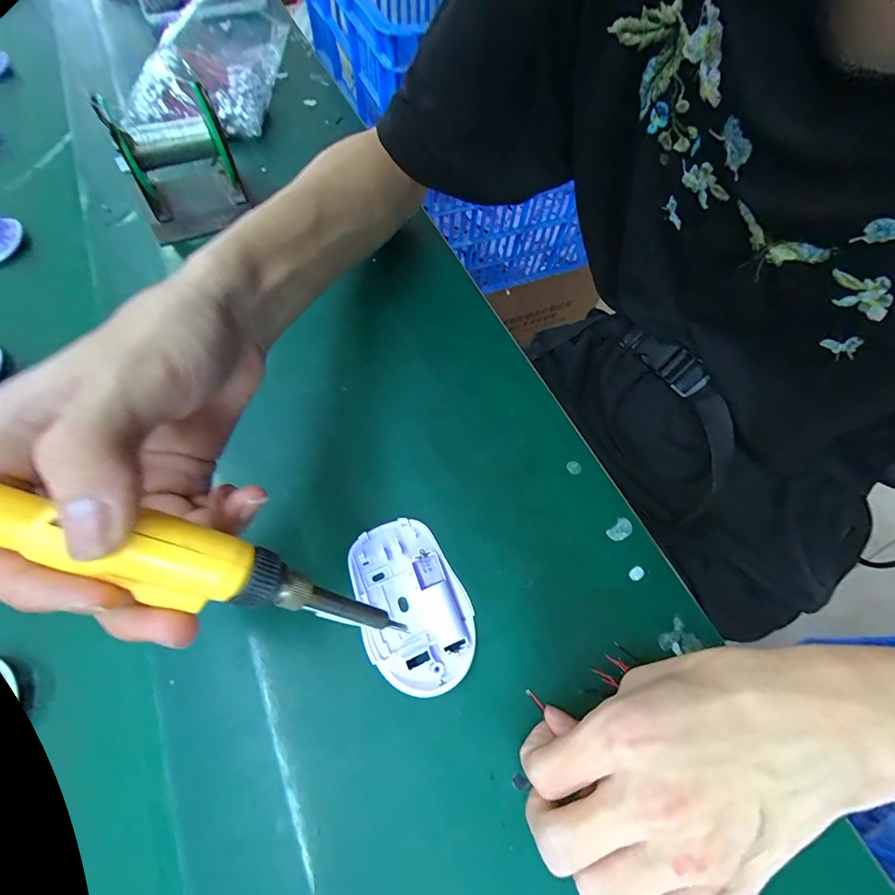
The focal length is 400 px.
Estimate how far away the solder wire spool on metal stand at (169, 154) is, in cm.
35.0
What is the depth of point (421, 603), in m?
0.23
